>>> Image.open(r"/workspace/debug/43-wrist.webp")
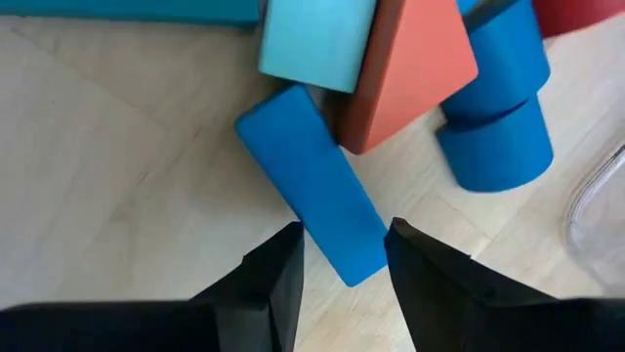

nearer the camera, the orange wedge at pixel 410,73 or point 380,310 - the orange wedge at pixel 410,73
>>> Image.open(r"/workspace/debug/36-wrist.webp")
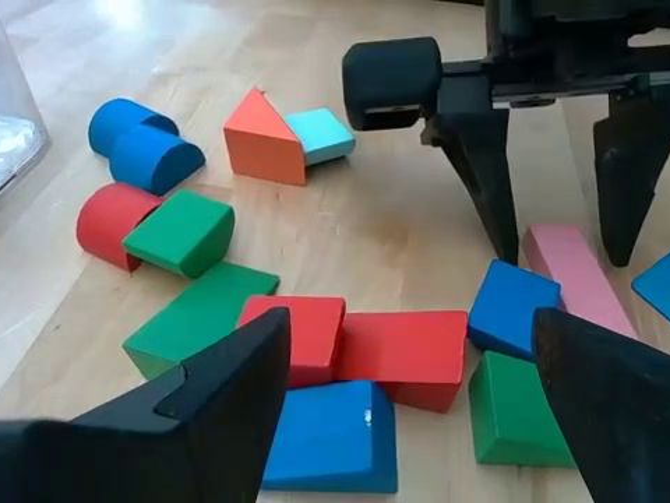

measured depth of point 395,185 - 24.5 cm
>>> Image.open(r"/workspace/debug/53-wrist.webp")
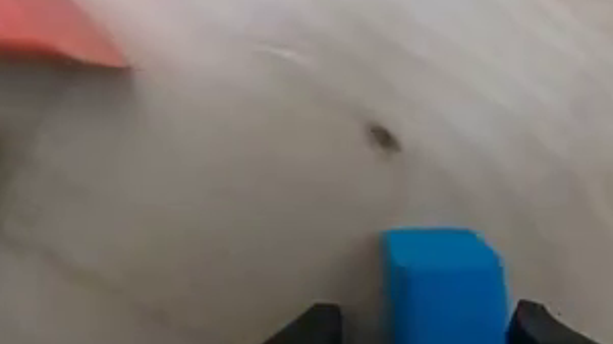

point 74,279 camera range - 11.2 cm
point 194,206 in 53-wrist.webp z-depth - 11.1 cm
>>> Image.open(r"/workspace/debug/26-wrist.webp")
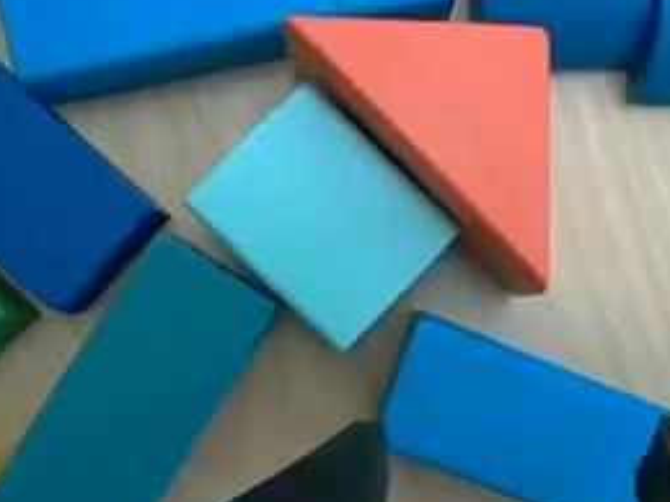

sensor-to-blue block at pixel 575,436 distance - 14.1 cm
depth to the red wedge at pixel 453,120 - 13.2 cm
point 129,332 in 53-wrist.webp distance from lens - 11.3 cm
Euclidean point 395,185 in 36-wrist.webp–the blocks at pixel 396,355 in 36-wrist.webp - 11.4 cm
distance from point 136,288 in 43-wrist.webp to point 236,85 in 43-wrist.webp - 8.4 cm
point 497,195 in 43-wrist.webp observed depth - 14.5 cm
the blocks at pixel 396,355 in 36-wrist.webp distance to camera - 15.7 cm
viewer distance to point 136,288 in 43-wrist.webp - 11.7 cm
